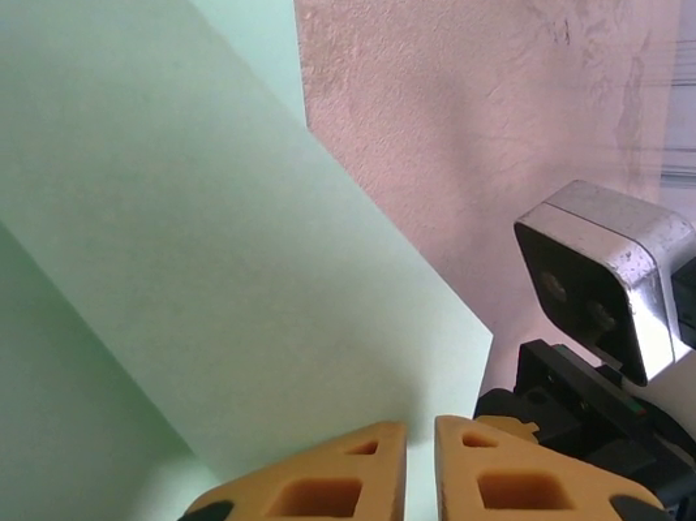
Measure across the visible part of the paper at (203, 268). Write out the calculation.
True size ≈ 4.1 cm
Edge pixels: (111, 351), (329, 156)
Apparent size = √((329 − 111)² + (351 − 156)²) = 292 px
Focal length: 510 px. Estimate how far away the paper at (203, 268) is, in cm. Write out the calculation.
Distance from the camera = focal length × true size ÷ apparent size = 510 × 4.1 ÷ 292 = 7.2 cm
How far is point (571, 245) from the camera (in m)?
0.115
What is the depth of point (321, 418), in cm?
8.4
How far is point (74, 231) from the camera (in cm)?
6.3
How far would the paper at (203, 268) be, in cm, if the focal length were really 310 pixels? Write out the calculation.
Distance from the camera = focal length × true size ÷ apparent size = 310 × 4.1 ÷ 292 = 4.4 cm
